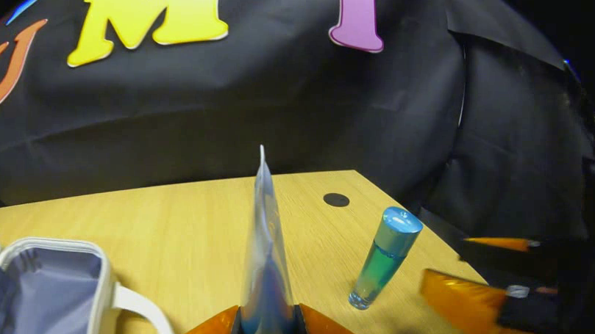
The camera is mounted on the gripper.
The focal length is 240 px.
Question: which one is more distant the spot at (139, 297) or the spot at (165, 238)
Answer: the spot at (165, 238)

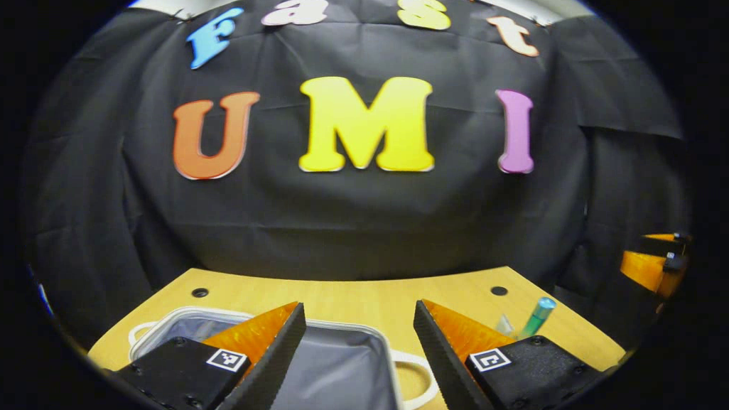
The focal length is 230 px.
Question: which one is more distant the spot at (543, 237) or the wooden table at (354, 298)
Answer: the spot at (543, 237)

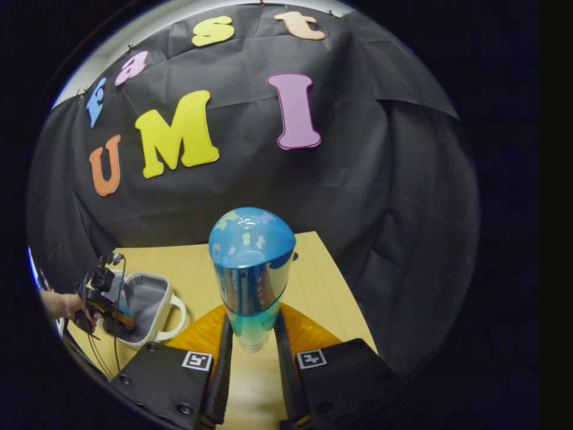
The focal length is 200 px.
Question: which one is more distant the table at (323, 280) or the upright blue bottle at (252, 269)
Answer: the table

